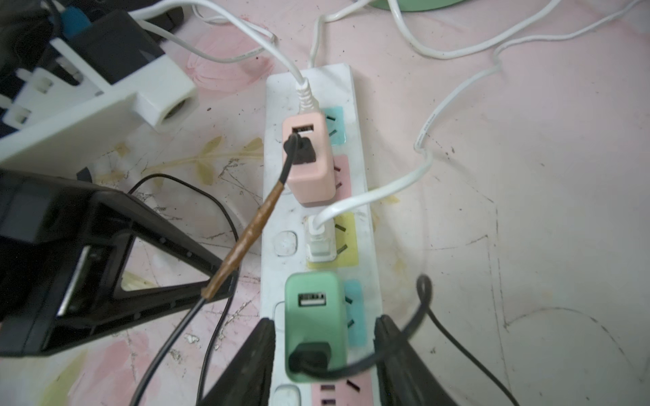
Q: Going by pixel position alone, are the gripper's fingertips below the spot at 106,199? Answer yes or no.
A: Yes.
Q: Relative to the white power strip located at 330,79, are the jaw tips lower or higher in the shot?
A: The jaw tips are lower in the shot.
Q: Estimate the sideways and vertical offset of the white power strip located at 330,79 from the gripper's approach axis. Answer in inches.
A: It's 0.2 in to the right and 3.4 in up.
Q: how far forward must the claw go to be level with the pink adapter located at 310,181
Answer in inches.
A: About 2.1 in, forward only.
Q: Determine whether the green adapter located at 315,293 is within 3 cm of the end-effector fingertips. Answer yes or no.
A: yes
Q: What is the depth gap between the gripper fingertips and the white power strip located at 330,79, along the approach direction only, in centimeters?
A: Approx. 16.8 cm.
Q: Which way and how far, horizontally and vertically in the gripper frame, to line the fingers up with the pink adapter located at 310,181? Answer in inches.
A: To center the pink adapter located at 310,181 on the tool axis, the gripper moves 0.3 in to the left and 1.6 in up.
